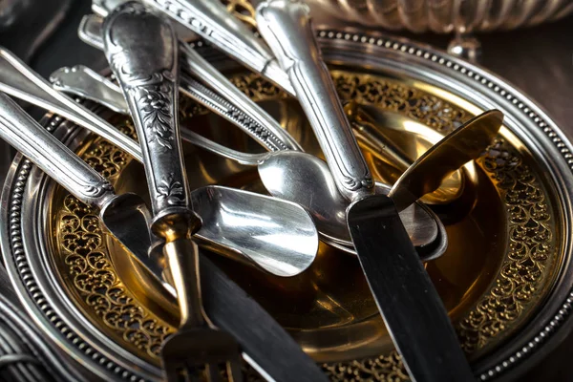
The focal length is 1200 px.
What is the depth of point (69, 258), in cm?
57.5
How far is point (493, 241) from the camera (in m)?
0.59
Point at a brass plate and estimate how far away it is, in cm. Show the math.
Pixel: (335, 285)
Opposite edges: (53, 246), (561, 231)
Size in pixels = √((561 − 53)² + (246 − 231)²) = 508 px
Real size ≈ 24.5 cm
Distance from the camera = focal length × real size ÷ size in pixels = 1200 × 24.5 ÷ 508 = 57.9 cm
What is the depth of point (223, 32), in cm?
67.1
